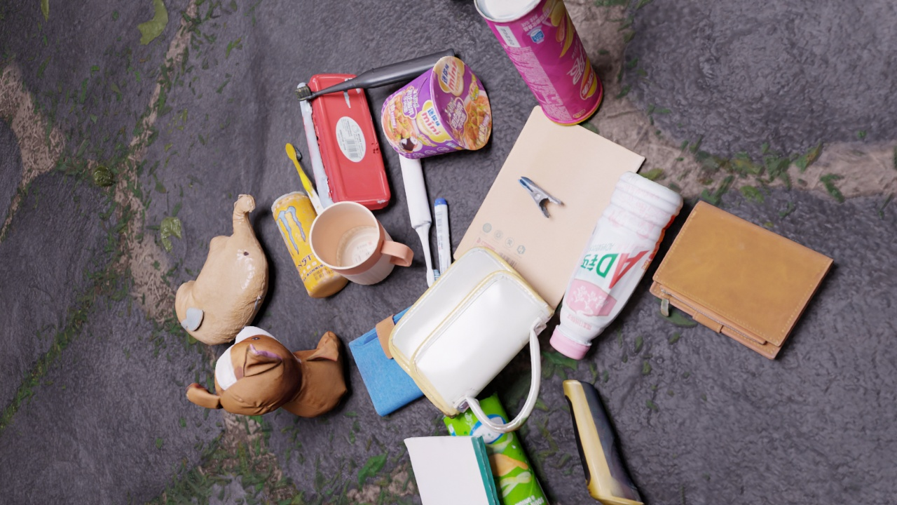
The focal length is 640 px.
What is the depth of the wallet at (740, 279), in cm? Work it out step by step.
Opposite edges: (673, 241), (805, 307)
Real size ≈ 14.2 cm
Size in pixels = √((805 − 673)² + (307 − 241)²) = 148 px
Distance from the camera = focal length × real size ÷ size in pixels = 640 × 14.2 ÷ 148 = 61.4 cm
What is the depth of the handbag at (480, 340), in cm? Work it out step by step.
Opposite edges: (413, 303), (529, 415)
Real size ≈ 17.1 cm
Size in pixels = √((529 − 413)² + (415 − 303)²) = 161 px
Distance from the camera = focal length × real size ÷ size in pixels = 640 × 17.1 ÷ 161 = 68.0 cm
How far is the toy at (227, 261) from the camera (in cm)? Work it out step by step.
Opposite edges: (255, 202), (178, 321)
Real size ≈ 20.6 cm
Size in pixels = √((255 − 178)² + (321 − 202)²) = 142 px
Distance from the camera = focal length × real size ÷ size in pixels = 640 × 20.6 ÷ 142 = 92.8 cm
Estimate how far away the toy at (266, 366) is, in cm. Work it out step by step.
Opposite edges: (189, 384), (345, 394)
Real size ≈ 19.3 cm
Size in pixels = √((345 − 189)² + (394 − 384)²) = 156 px
Distance from the camera = focal length × real size ÷ size in pixels = 640 × 19.3 ÷ 156 = 79.2 cm
